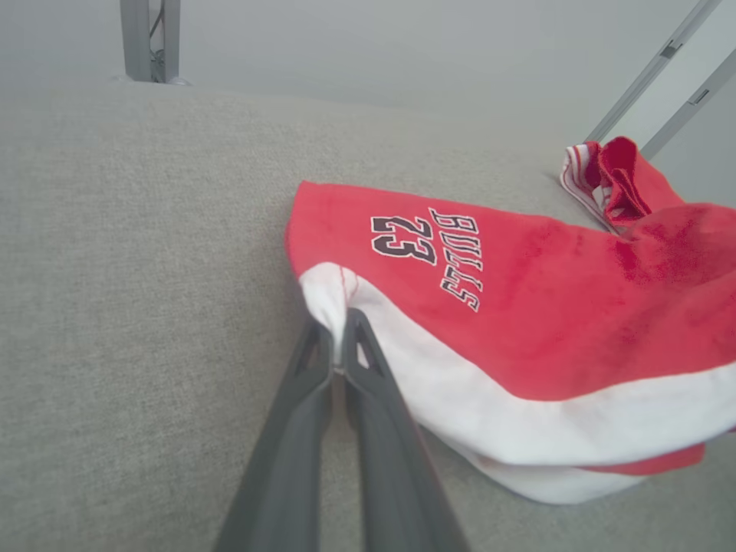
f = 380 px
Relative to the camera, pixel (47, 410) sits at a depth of 0.110 metres.
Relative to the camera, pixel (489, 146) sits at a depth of 0.402 metres.
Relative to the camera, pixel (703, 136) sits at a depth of 0.816 metres.
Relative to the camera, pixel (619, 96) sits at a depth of 0.931 metres.
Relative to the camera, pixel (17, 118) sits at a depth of 0.193 metres.
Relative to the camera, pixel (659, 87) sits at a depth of 0.890 metres.
